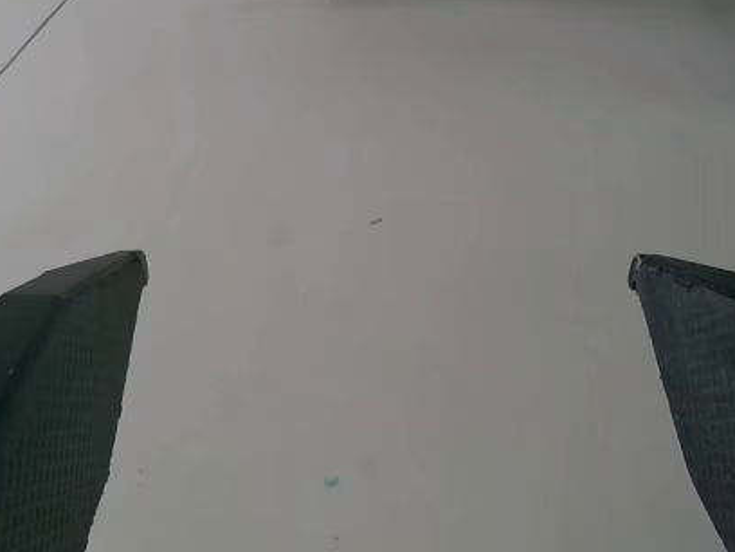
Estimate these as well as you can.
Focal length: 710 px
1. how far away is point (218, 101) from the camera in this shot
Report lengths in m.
around 0.288m
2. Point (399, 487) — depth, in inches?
around 7.2in
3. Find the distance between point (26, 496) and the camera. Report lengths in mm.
around 65mm
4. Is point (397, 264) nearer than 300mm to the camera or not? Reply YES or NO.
YES
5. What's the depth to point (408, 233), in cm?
around 23.7cm
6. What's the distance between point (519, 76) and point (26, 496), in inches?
around 10.4in
